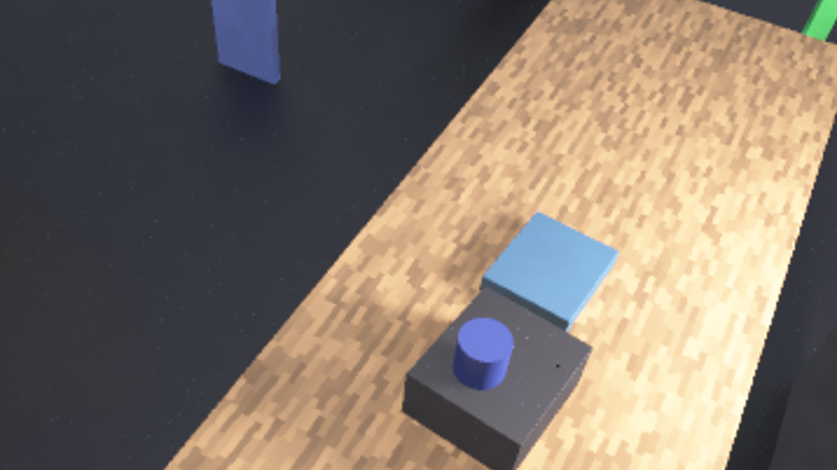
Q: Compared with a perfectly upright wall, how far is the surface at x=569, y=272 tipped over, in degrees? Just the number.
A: 90
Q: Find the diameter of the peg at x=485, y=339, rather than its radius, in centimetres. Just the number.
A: 5.5
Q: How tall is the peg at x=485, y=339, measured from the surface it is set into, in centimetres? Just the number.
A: 4.9
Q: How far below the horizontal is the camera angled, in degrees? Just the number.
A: 45
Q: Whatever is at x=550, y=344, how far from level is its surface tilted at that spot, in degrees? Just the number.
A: 0
